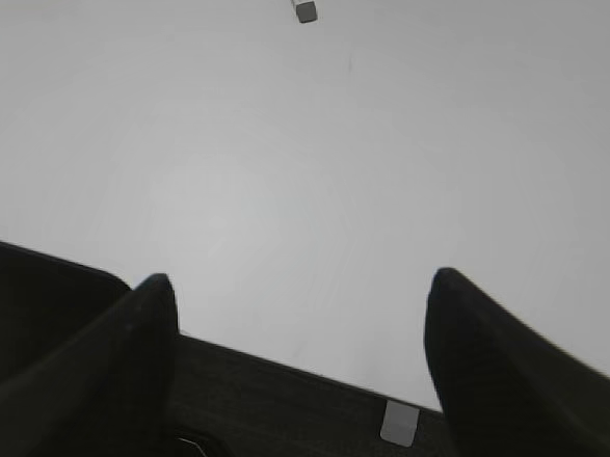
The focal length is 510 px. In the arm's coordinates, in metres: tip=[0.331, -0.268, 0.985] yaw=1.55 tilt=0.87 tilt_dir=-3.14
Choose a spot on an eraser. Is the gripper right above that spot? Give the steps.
Eraser: at (306, 16)
Spot straight below the gripper: (308, 430)
Gap right in the picture ≈ 0.002 m
Gap up in the picture ≈ 0.292 m
Picture right, in the arm's axes = (cos(yaw), sin(yaw)) = (cos(1.55), sin(1.55)) = (0.021, 1.000)
Picture up, in the arm's axes = (-sin(yaw), cos(yaw)) = (-1.000, 0.021)
Move = gap right × picture right + gap up × picture up = 0.002 × (0.021, 1.000) + 0.292 × (-1.000, 0.021) = (-0.292, 0.008) m
New position = tip + move = (0.331, -0.268) + (-0.292, 0.008) = (0.039, -0.260) m
Length of the move = √((-0.292)² + 0.008²) = 0.292 m
Lined up (within 0.02 m)? 0.292 ≥ 0.02, so no
